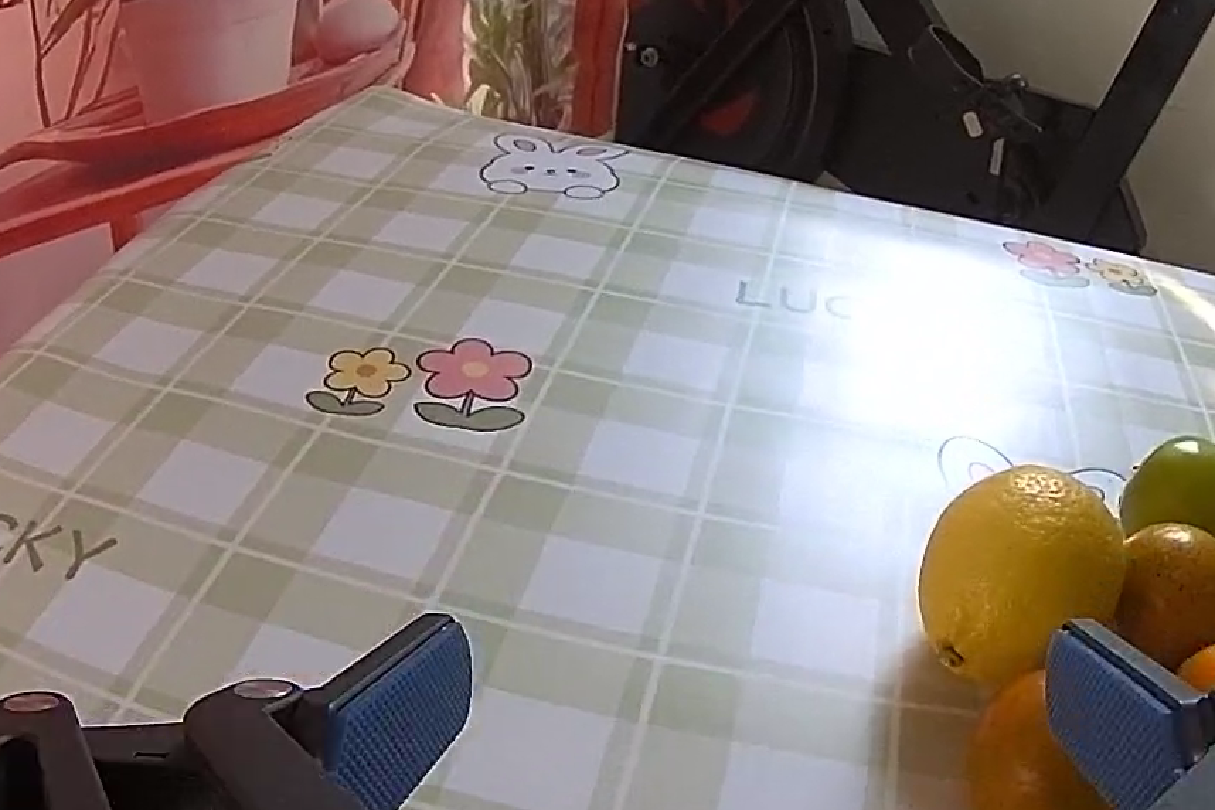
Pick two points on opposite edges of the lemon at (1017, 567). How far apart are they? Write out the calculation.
True size ≈ 5.7 cm
Edge pixels: (924, 630), (1106, 509)
Apparent size = √((1106 - 924)² + (630 - 509)²) = 219 px
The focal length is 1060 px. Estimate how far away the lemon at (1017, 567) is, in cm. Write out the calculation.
Depth = focal length × true size / apparent size = 1060 × 5.7 / 219 = 27.6 cm
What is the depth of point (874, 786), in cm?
24.8
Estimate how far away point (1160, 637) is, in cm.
27.3
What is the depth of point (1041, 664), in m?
0.25
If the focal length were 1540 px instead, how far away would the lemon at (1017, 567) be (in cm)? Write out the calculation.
Depth = focal length × true size / apparent size = 1540 × 5.7 / 219 = 40.1 cm
